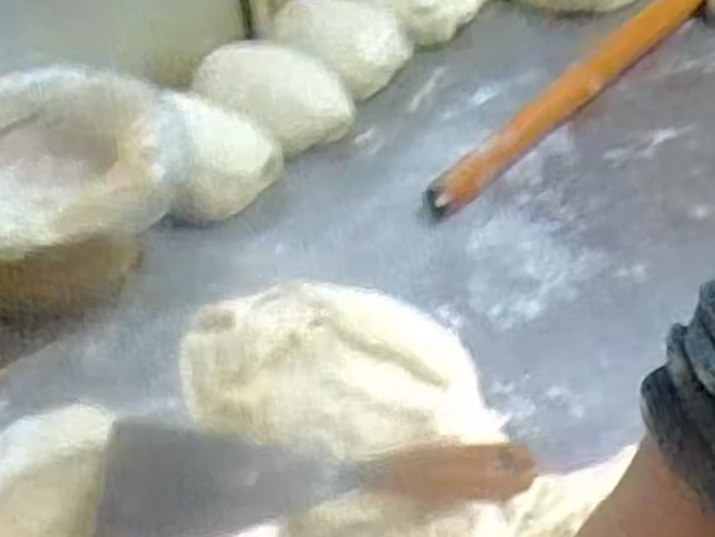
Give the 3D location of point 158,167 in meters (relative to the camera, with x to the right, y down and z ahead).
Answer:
(-0.141, -0.072, 0.722)

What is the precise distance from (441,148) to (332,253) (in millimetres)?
177

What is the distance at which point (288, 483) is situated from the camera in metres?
0.510

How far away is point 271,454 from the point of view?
534 mm

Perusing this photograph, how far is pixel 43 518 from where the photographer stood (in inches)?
20.46

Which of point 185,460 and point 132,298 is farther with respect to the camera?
point 132,298

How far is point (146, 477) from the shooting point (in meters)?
0.511

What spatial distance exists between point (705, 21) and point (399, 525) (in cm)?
67.6

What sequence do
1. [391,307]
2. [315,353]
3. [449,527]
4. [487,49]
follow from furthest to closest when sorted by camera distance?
[487,49] → [391,307] → [315,353] → [449,527]

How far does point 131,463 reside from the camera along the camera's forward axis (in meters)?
0.516

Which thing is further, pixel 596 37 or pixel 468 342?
pixel 596 37

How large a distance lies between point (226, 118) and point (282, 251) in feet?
0.400

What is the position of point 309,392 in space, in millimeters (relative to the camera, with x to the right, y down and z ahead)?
(-27, 70, 576)

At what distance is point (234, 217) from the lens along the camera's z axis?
0.811 meters

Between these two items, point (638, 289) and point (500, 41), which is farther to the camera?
point (500, 41)

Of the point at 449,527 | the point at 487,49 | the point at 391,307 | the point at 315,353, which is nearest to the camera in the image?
the point at 449,527

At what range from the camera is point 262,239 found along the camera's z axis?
78.4 cm

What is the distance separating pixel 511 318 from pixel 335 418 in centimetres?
19.8

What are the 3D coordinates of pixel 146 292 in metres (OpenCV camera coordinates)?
(-0.152, 0.017, 0.734)

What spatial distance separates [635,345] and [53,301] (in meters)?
0.391

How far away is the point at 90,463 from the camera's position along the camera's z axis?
0.519 m

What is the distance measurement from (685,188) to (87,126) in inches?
18.16

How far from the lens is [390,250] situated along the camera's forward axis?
0.789m
